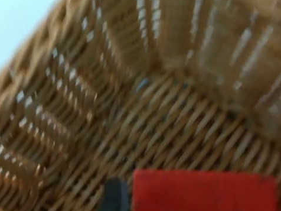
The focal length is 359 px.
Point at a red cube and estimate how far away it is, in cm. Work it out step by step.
Position in the image: (203, 204)
Opposite edges: (133, 203), (278, 203)
Apparent size = 278 - 133 = 145 px
Real size ≈ 4.9 cm
Distance = focal length · real size / apparent size = 359 · 4.9 / 145 = 12.1 cm
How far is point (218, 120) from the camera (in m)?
0.181
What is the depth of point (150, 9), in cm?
16.7
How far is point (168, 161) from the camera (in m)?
0.181
